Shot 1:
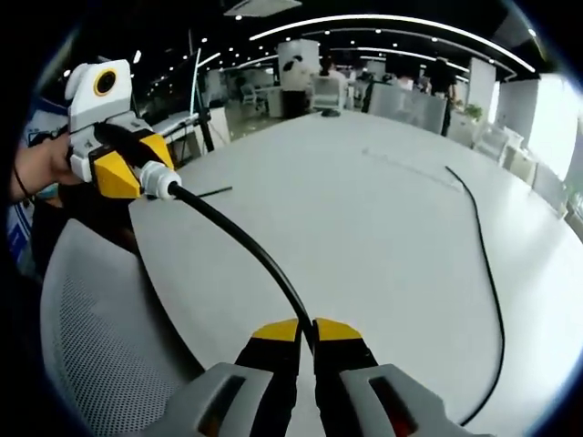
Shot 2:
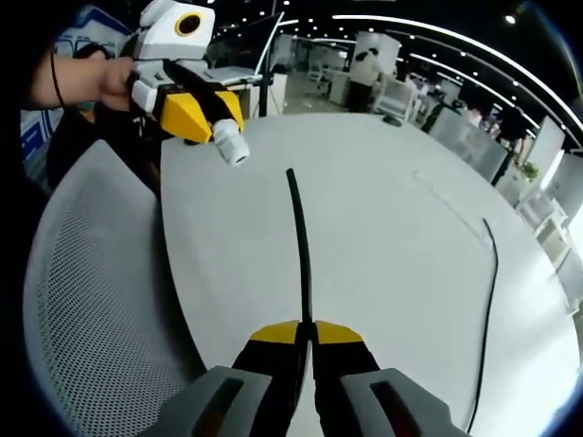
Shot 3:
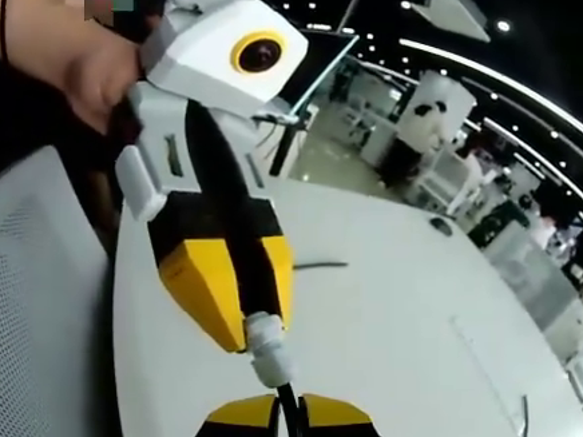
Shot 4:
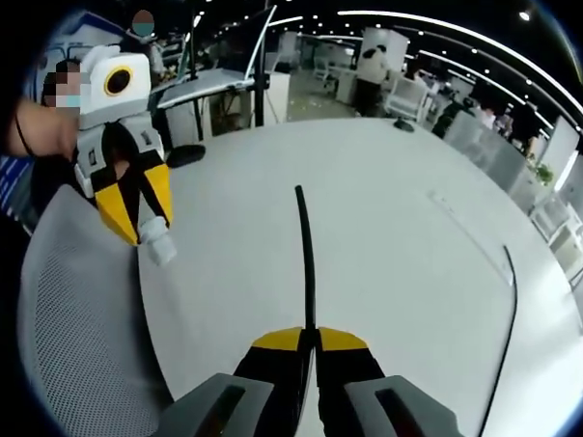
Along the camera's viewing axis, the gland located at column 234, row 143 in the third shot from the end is 12 centimeters out.
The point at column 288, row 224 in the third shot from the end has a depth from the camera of 30 centimeters.
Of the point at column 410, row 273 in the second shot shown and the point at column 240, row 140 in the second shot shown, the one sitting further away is the point at column 410, row 273 in the second shot shown.
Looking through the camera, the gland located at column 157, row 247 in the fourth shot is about 11 centimeters away.
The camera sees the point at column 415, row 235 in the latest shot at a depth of 31 centimeters.
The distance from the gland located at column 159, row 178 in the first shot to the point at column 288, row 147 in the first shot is 50 centimeters.
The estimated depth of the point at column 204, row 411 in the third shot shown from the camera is 21 centimeters.
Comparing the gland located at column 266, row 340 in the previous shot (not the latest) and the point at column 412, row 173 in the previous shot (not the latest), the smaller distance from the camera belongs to the gland located at column 266, row 340 in the previous shot (not the latest).
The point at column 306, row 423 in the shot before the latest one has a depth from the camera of 7 centimeters.
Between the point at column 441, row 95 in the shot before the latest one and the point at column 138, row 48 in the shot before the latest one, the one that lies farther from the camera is the point at column 441, row 95 in the shot before the latest one.
